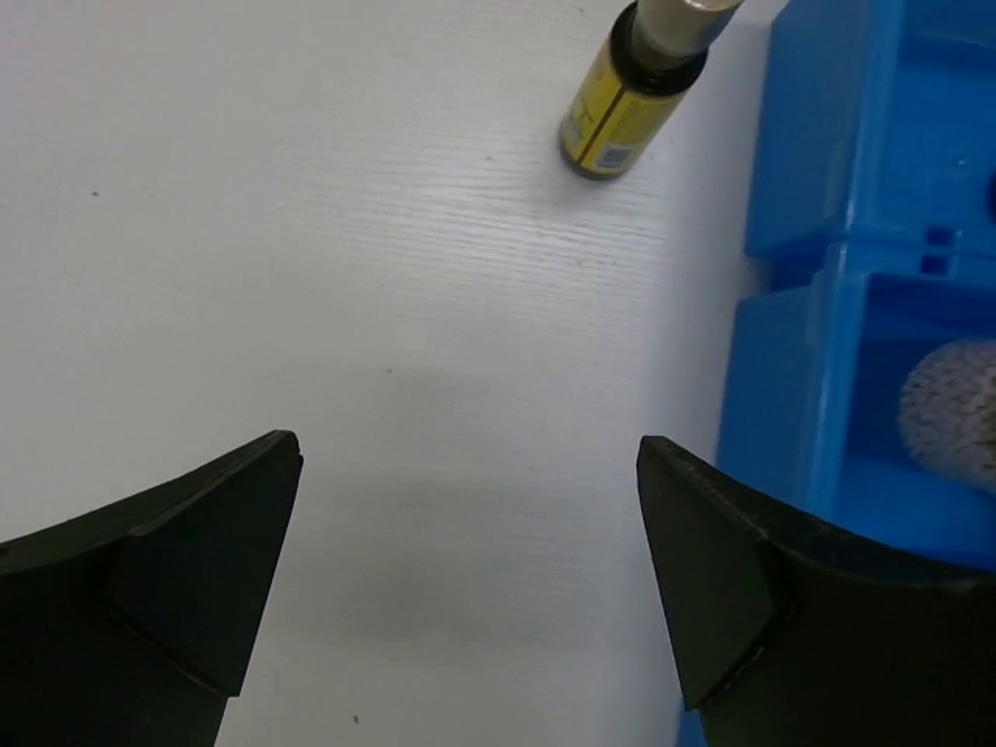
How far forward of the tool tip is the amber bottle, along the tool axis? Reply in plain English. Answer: 153mm in the pointing direction.
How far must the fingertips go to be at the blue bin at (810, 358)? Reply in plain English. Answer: Estimated at 164mm.
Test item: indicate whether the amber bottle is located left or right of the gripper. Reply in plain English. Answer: It's right for the amber bottle.
